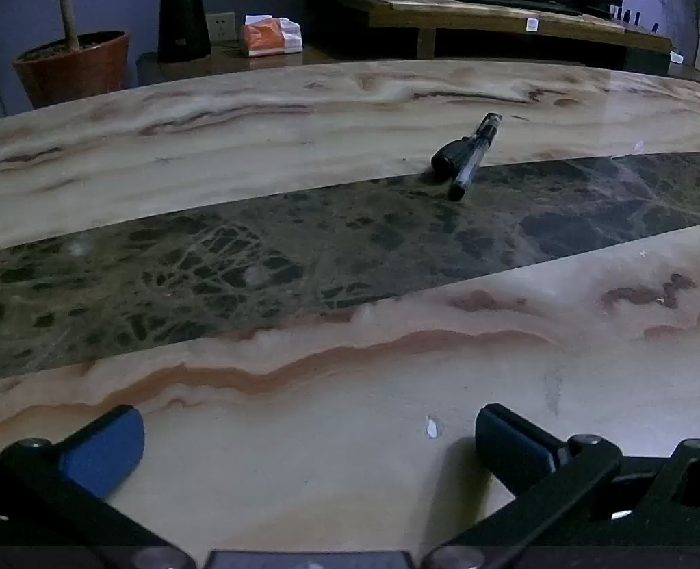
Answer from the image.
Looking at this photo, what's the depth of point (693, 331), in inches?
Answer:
7.9
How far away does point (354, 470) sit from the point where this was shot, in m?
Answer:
0.146
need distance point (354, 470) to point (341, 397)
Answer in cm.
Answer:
2.9
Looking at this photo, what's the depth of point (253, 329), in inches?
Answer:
7.6
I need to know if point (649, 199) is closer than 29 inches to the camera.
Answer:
Yes
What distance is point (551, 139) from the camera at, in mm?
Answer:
377
